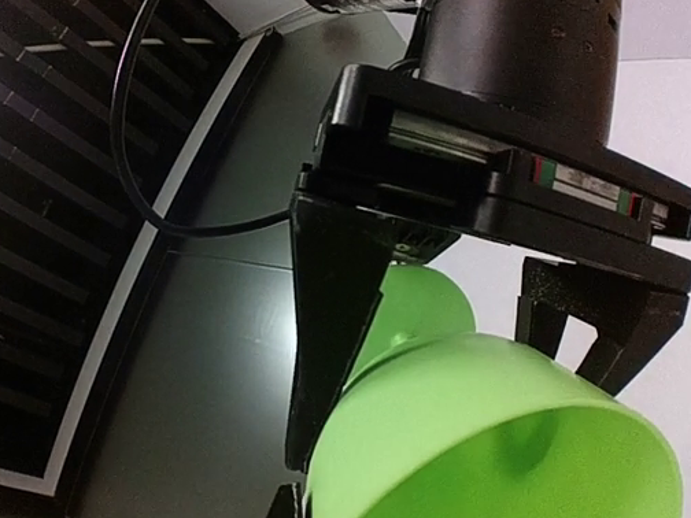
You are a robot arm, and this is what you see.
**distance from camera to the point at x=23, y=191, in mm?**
About 1253 mm.

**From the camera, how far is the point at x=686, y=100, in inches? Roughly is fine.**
Its depth is about 25 in.

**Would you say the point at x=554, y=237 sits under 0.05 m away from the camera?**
no

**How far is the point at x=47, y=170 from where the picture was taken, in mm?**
Around 1302 mm.

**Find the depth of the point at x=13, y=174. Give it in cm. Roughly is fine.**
Roughly 122 cm.

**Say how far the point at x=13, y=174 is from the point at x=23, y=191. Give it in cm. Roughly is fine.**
Estimated: 7 cm.

